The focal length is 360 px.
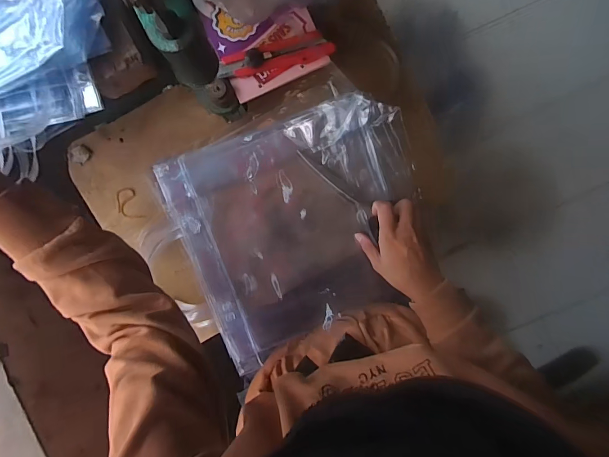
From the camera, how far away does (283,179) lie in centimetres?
49.4

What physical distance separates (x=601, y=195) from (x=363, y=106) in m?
1.061

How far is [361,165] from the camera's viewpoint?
0.486 metres

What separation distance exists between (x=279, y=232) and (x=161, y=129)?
8.21 inches

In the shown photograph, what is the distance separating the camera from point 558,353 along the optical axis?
3.728ft

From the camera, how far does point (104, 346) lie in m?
0.336

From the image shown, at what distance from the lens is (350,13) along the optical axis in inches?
18.81

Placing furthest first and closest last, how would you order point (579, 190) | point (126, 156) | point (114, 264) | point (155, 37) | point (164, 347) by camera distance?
point (579, 190) > point (126, 156) > point (114, 264) > point (164, 347) > point (155, 37)

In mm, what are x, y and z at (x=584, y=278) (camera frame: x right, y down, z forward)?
(911, 162, 1169)

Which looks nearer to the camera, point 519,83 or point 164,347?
point 164,347

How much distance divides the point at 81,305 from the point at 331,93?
0.379m

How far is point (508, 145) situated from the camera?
4.041 ft

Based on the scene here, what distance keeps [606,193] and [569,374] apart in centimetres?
57.2

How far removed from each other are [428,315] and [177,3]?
0.401 metres

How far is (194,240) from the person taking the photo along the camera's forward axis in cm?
47.7

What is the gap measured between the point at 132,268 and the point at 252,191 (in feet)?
0.596

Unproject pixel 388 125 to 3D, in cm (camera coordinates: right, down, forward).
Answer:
(11.6, -14.1, 49.2)

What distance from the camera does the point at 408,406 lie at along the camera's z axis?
21.6 centimetres

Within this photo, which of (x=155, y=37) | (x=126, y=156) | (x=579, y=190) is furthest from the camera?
(x=579, y=190)

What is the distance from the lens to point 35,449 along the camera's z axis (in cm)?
39.6

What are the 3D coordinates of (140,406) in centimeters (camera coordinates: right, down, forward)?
(-12.4, 13.4, 27.0)

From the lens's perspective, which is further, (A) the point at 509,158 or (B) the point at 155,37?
(A) the point at 509,158

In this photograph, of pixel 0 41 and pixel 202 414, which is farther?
pixel 0 41
